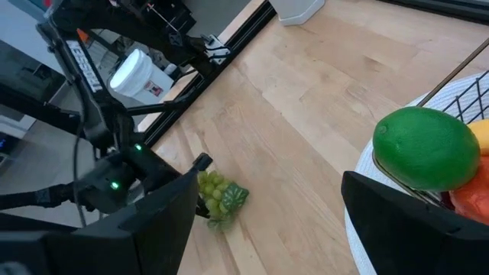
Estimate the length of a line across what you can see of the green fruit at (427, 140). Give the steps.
True size ≈ 6.5 cm
Endpoints: (416, 188), (435, 110)
Size in pixels = √((435 − 416)² + (188 − 110)²) = 80 px
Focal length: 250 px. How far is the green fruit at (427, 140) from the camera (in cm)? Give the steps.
Distance = focal length × true size ÷ size in pixels = 250 × 6.5 ÷ 80 = 20.3 cm
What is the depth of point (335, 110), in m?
0.446
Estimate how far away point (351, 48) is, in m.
0.486
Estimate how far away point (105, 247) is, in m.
0.048
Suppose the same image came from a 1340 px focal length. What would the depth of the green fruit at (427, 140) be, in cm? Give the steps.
Distance = focal length × true size ÷ size in pixels = 1340 × 6.5 ÷ 80 = 108.9 cm
